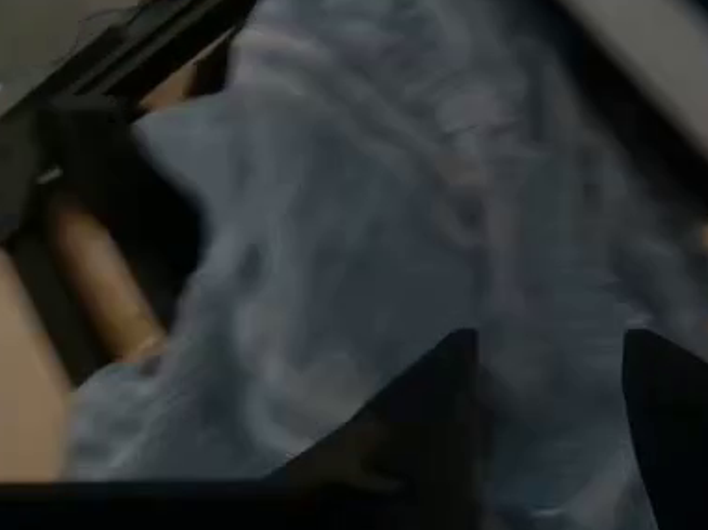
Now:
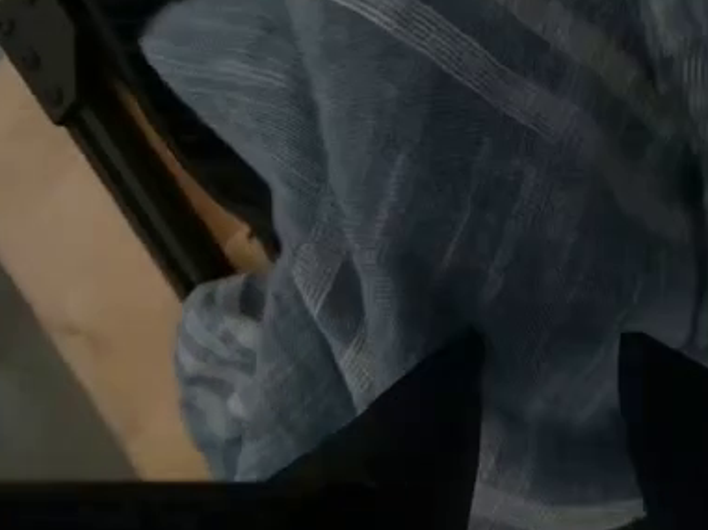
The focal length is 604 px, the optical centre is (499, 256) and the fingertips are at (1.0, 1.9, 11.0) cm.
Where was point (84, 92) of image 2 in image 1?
[31, 223]
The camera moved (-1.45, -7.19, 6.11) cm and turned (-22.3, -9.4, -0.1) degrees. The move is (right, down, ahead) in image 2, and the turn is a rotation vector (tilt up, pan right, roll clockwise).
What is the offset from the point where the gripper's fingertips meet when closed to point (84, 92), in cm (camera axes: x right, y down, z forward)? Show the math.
Same point in image 1: (31, 223)
Lens distortion: small
Without the rotation = (31, 223) rotated by (22.3, 9.4, 0.1) degrees = (138, -14)
Disparity in y = -14 - 92 = -106 px
Pixels from centre = -14 - 256 = -270 px
Depth = (focal length · move down - pixels from centre · move ahead) / disparity = (604 · (-7.19) - (-270) · 6.11) / (-106) = (-4342.76 - (-1649.7)) / (-106) = -2693.06 / (-106) = 25.4 cm
Right of the camera ≈ -17.7 cm
Down from the camera ≈ -7.0 cm
Offset = (right, down, depth) - fingertips = (-17.7, -7.0, 25.4) - (1.0, 1.9, 11.0) = (-18.7, -8.9, 14.4) cm
Between the fingers? no
